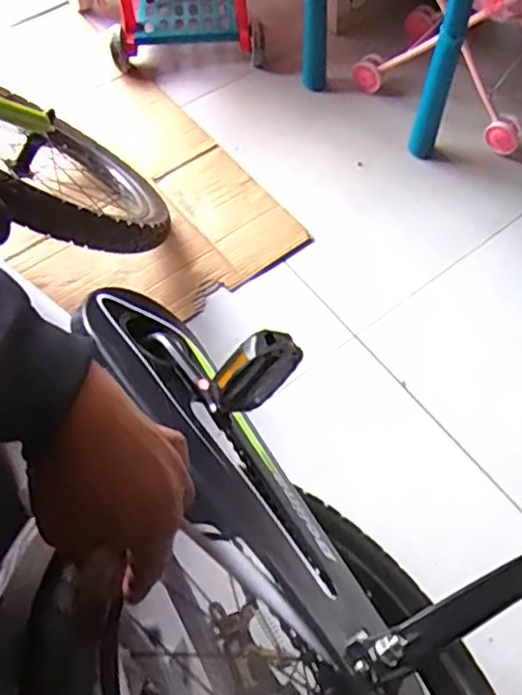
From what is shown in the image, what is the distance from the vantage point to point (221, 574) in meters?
0.594

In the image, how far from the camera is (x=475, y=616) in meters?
0.493

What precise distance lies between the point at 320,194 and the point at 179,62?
1.439 feet

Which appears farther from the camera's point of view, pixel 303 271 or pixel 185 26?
pixel 185 26

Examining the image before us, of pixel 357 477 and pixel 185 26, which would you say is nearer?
pixel 357 477

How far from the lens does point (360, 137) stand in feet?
3.738

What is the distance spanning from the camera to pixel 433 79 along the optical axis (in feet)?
3.175

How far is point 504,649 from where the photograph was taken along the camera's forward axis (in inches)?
29.76

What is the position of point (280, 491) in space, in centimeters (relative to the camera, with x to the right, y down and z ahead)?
(1.8, 12.2, 56.1)

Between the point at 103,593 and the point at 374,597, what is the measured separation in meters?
0.307

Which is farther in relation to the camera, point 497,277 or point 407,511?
point 497,277

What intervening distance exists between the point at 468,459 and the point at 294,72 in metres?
0.834

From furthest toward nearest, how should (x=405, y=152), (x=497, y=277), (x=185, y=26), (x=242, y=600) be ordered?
1. (x=185, y=26)
2. (x=405, y=152)
3. (x=497, y=277)
4. (x=242, y=600)

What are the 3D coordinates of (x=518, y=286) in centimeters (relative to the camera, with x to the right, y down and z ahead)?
(40.8, -9.6, 97.4)

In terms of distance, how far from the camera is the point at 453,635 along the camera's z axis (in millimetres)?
487

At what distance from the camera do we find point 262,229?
3.488 feet

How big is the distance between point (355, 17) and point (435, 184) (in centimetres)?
50.4

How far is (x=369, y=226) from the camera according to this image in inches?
41.69

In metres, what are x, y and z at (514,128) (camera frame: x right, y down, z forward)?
(0.454, -0.392, 1.074)

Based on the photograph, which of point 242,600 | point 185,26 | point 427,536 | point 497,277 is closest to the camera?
point 242,600

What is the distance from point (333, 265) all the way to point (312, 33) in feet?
1.449

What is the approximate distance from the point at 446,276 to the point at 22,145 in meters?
0.664

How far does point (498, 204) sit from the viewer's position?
1.058 meters
